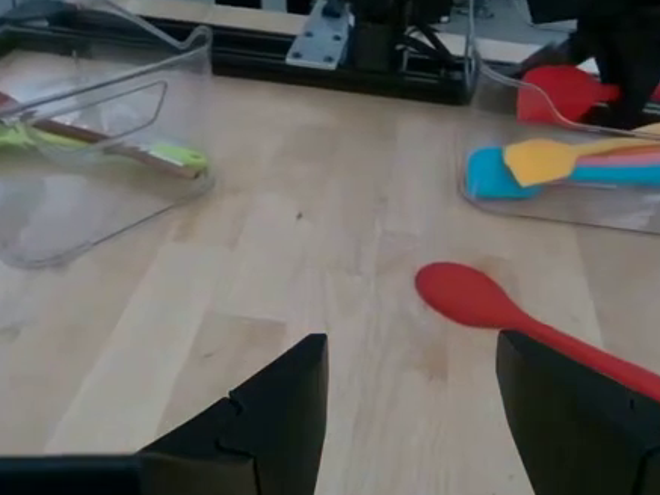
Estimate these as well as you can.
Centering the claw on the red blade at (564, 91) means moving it 13.6 centimeters right and 5.2 centimeters up.
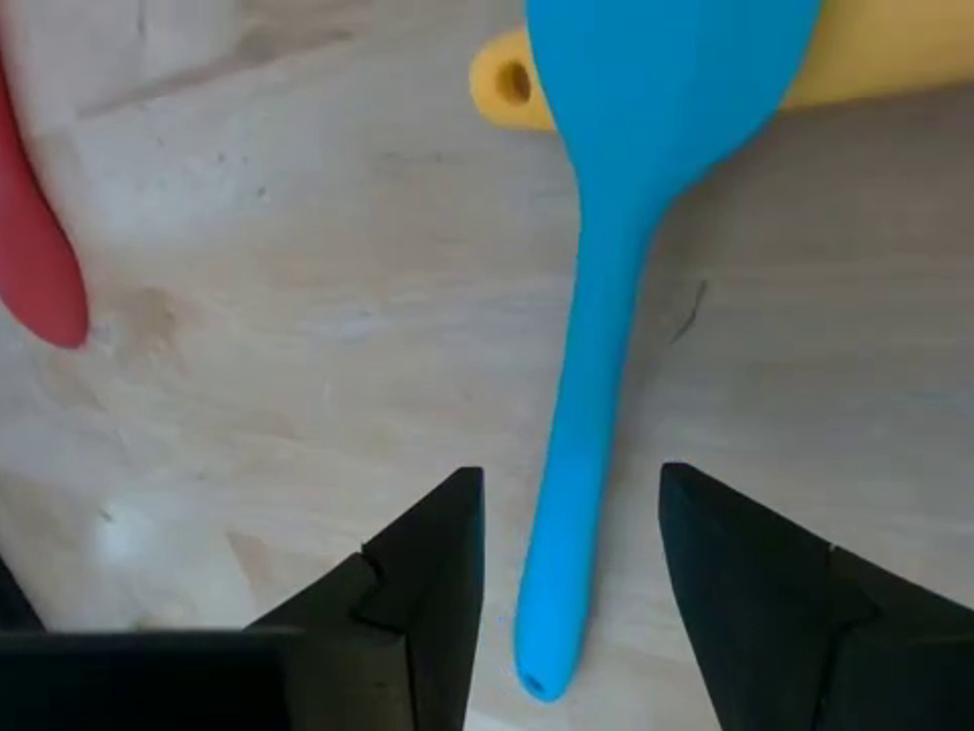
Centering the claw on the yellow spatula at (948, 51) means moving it 3.6 centimeters right and 6.4 centimeters up.
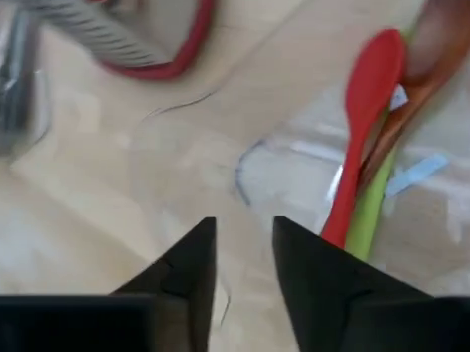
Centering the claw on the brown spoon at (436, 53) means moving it 11.9 centimeters right and 5.7 centimeters up.
